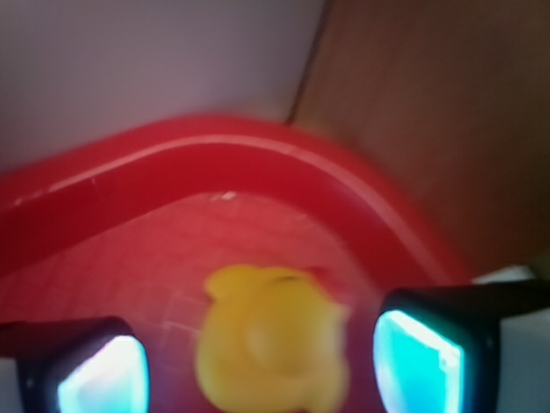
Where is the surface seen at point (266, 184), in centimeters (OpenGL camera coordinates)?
(-0.3, 0.7, -9.5)

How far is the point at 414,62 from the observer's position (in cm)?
6.6

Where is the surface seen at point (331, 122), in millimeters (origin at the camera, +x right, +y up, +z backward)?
(18, 26, -95)

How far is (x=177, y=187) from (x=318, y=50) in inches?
2.32

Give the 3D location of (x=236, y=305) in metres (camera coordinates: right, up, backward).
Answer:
(-0.008, -0.022, -0.064)

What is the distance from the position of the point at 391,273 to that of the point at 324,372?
0.035 m

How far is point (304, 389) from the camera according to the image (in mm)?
60

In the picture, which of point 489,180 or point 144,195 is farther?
point 144,195

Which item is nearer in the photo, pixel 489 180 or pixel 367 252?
pixel 489 180

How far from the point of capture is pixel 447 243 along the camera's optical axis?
0.078 meters

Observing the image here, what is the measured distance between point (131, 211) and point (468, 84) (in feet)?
0.296

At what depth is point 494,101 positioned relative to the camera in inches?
2.22

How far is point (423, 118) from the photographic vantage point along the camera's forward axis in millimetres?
70

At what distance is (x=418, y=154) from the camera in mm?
75

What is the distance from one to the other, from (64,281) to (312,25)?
4.03 inches

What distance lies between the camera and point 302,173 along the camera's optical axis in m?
0.091

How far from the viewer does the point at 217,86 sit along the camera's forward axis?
87 mm

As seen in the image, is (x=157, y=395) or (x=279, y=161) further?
(x=279, y=161)

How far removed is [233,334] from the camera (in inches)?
2.41
